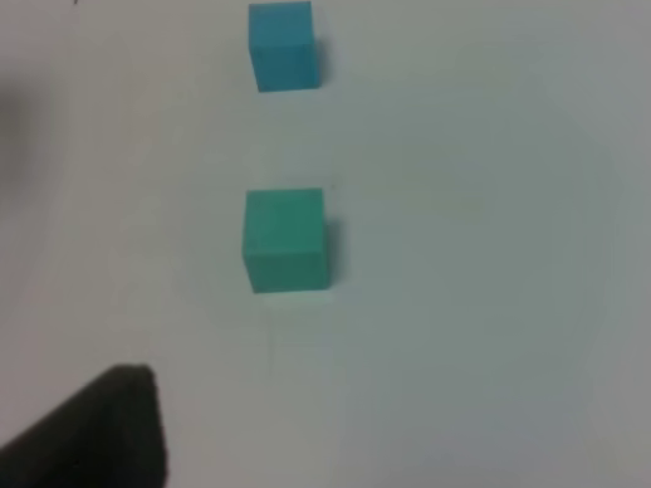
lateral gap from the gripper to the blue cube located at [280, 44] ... Left 7 cm.
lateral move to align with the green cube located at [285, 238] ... Left 5 cm.
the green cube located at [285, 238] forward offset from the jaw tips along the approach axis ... 25 cm.
